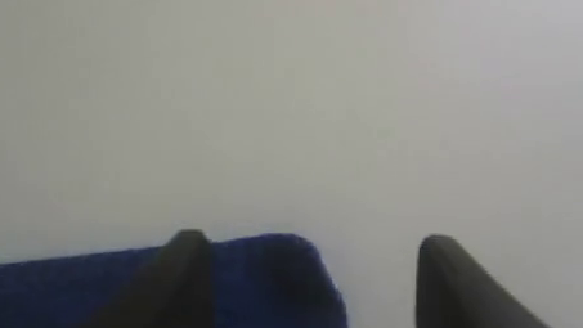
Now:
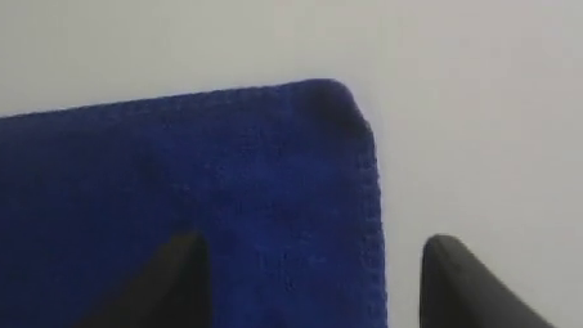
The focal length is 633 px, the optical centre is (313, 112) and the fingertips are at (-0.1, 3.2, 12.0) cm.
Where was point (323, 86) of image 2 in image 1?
[284, 244]
